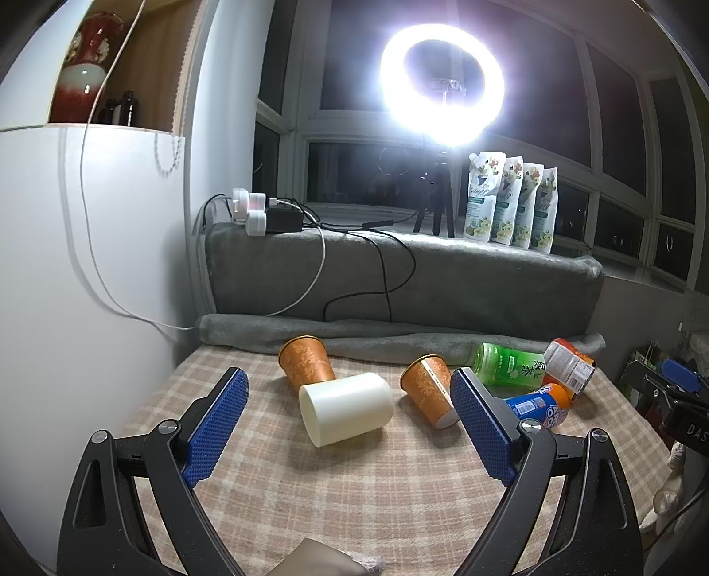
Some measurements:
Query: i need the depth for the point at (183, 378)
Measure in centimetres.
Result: Somewhere near 36.0 centimetres.
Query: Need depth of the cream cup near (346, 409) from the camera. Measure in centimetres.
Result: 26.8 centimetres.
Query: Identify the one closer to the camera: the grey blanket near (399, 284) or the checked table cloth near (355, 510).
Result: It's the checked table cloth.
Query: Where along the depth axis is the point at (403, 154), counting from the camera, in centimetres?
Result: Somewhere near 107.9 centimetres.
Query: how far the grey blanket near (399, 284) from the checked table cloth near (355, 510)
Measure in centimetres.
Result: About 34.4 centimetres.
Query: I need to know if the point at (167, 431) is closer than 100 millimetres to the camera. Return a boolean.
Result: True
